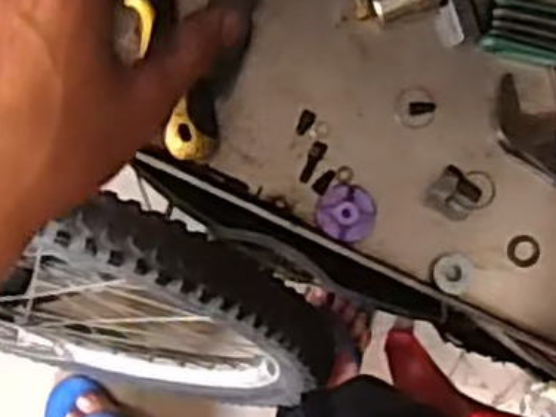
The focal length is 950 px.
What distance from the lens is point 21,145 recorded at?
1.188ft

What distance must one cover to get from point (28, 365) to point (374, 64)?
1.007 metres

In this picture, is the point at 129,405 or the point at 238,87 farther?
the point at 129,405

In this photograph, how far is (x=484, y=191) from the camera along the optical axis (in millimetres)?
558

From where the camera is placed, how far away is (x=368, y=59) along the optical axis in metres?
0.563

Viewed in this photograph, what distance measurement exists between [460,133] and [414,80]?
0.138 feet

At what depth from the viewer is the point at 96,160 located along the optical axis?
373mm

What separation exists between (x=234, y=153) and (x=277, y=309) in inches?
13.26

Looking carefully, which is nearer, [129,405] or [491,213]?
[491,213]

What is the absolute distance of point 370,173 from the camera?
1.837ft

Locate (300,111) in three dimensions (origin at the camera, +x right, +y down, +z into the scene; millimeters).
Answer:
(14, -57, 561)

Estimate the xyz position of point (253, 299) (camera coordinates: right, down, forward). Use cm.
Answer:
(-1.9, 7.9, 85.0)

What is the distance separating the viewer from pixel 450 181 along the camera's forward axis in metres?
0.539

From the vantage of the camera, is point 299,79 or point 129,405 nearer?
point 299,79

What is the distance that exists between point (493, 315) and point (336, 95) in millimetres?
162

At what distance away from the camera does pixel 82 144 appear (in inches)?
14.50

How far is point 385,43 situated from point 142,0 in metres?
0.140

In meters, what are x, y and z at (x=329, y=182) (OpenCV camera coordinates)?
(0.030, -0.015, 0.559)

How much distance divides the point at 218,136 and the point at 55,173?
202 mm

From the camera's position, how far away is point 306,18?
0.563m

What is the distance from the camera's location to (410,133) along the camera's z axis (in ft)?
1.836
